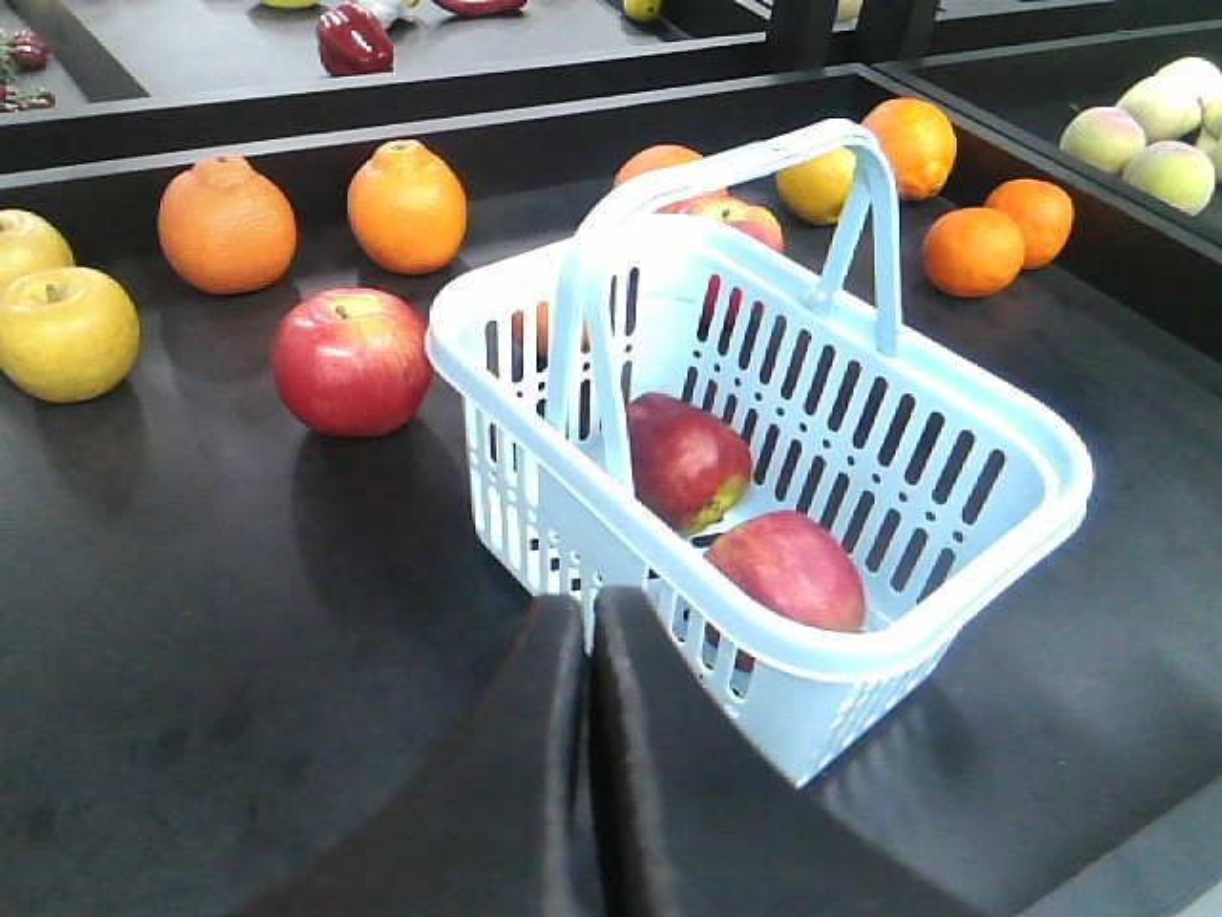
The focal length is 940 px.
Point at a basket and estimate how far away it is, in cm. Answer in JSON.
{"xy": [684, 287], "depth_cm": 54.7}
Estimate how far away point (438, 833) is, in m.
0.067
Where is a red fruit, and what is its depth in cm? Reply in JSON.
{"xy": [783, 558], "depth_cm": 43.9}
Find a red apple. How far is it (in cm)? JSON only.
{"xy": [350, 362], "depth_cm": 54.0}
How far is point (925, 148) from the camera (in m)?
0.859
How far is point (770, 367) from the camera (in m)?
0.589
